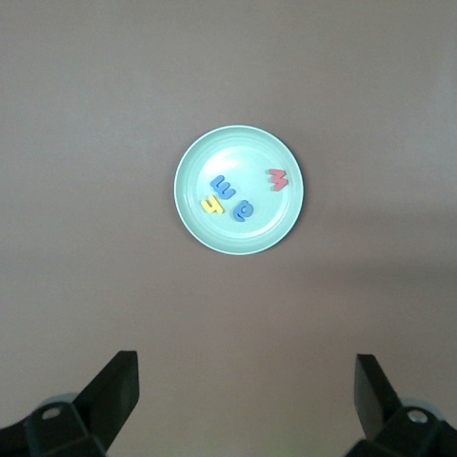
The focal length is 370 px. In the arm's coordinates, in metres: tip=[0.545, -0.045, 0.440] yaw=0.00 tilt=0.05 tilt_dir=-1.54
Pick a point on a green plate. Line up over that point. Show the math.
Green plate: pixel (239, 233)
Spot straight below the gripper: (263, 234)
Gap right in the image ≈ -0.039 m
Gap up in the image ≈ 0.001 m
Image right, in the arm's axes = (cos(yaw), sin(yaw)) = (cos(0.00), sin(0.00)) = (1.000, 0.000)
Image up, in the arm's axes = (-sin(yaw), cos(yaw)) = (0.000, 1.000)
Move = gap right × image right + gap up × image up = -0.039 × (1.000, 0.000) + 0.001 × (0.000, 1.000) = (-0.039, 0.001) m
Goal = tip + move = (0.545, -0.045) + (-0.039, 0.001) = (0.506, -0.044) m
Distance to move = √((-0.039)² + 0.001²) = 0.039 m
Lined up already (within 0.02 m)? 0.039 ≥ 0.02, so no
